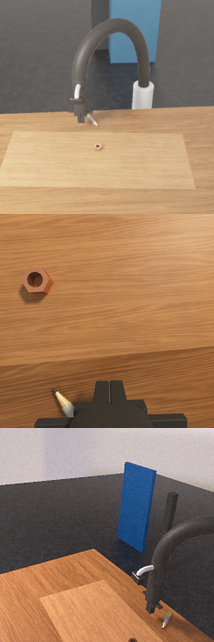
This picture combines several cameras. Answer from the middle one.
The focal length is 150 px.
Seen from the wrist camera, the nut is offset from the fingertips by 85 mm left.
Seen from the wrist camera, the pen is offset from the fingertips by 48 mm left.
Looking down the gripper's axis, the fingertips are behind the pen by 21 mm.
